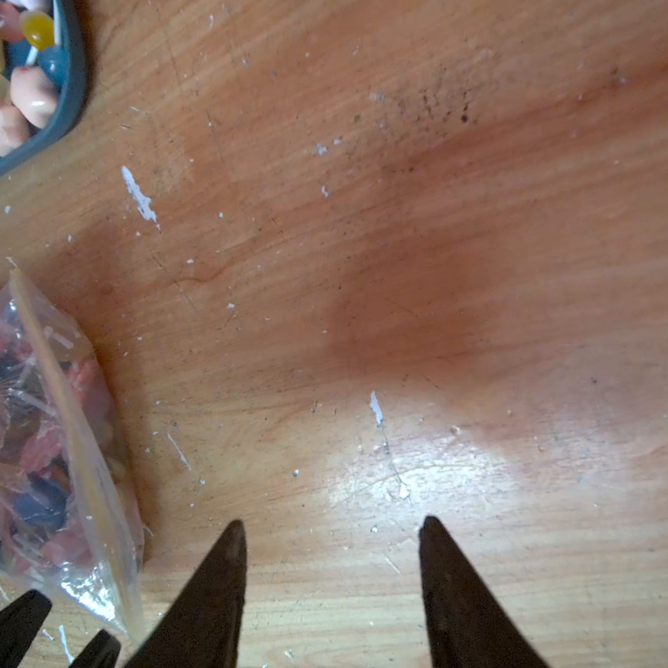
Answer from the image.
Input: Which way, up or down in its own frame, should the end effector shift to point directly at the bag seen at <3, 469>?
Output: down
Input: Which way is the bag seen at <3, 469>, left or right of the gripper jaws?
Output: left
